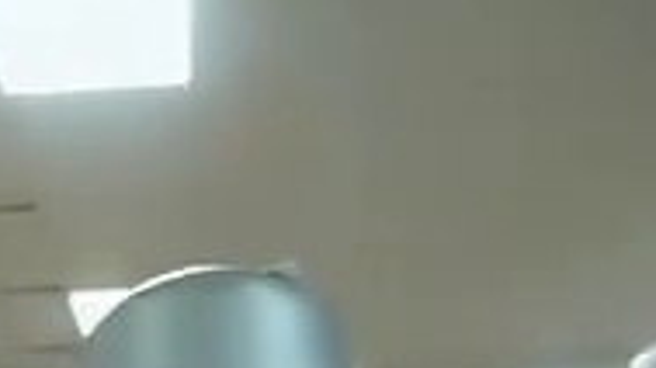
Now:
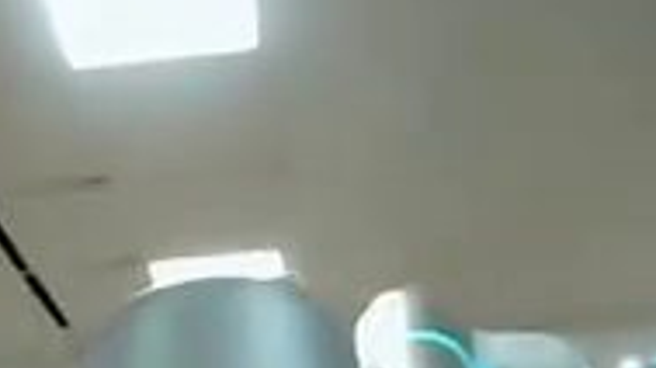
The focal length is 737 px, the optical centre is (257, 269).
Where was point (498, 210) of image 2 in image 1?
[422, 256]
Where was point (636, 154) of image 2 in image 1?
[565, 207]
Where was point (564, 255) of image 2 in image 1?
[487, 303]
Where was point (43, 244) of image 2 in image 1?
out of view
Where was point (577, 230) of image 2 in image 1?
[502, 280]
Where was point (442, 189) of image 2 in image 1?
[368, 234]
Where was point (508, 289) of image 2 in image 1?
[429, 335]
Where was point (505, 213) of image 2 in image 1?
[429, 260]
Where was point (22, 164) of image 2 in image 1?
out of view
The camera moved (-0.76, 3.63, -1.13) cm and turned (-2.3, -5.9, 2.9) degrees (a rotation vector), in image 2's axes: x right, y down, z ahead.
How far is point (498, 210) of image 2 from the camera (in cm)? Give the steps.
Same point in image 1: (422, 256)
Lens distortion: too large to triangulate
Estimated depth ≈ 310.3 cm
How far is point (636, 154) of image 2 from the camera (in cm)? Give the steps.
Same point in image 1: (565, 207)
Lens distortion: too large to triangulate
Estimated depth ≈ 277.4 cm
